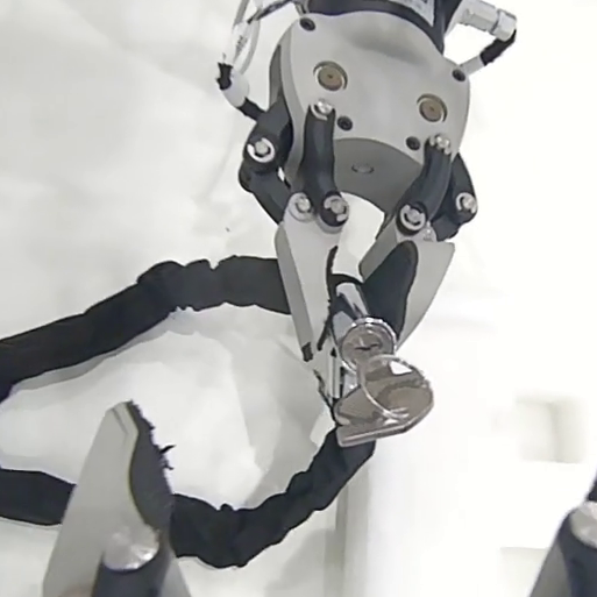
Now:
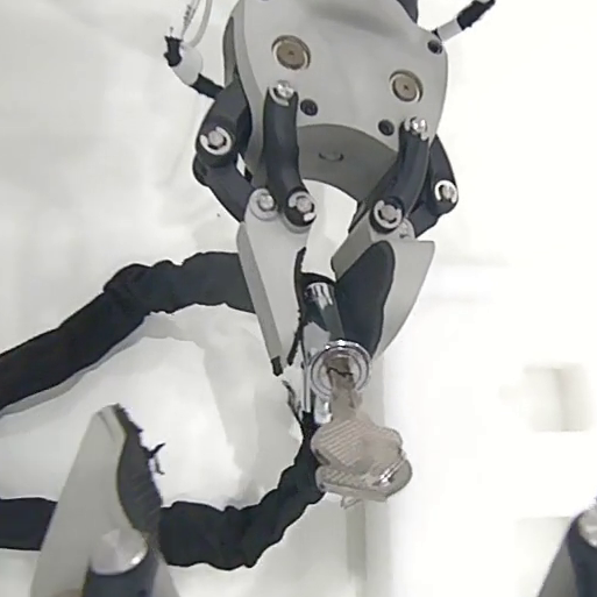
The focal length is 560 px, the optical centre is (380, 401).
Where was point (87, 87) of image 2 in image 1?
[117, 106]
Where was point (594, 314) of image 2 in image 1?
[589, 349]
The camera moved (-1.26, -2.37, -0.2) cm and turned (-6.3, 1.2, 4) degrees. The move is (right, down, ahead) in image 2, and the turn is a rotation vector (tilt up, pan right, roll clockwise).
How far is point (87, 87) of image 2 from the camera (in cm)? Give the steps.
In image 1: (117, 106)
Lens distortion: too large to triangulate
Depth ≈ 30.1 cm
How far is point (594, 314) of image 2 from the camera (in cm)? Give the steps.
In image 1: (589, 349)
Lens distortion: small
Corrected for the turn = (589, 349) rotated by (6.3, -1.2, -4) degrees = (573, 272)
Shift in y = 272 − 314 = -42 px
Pixels from centre = 272 − 401 = -129 px
Depth = (focal length × move down − pixels from centre × move ahead) ÷ shift = (560 × (-2.37) − (-129) × (-0.2)) ÷ (-42) = (-1327.2 − 25.8) ÷ (-42) = -1353 ÷ (-42) = 32.2 cm
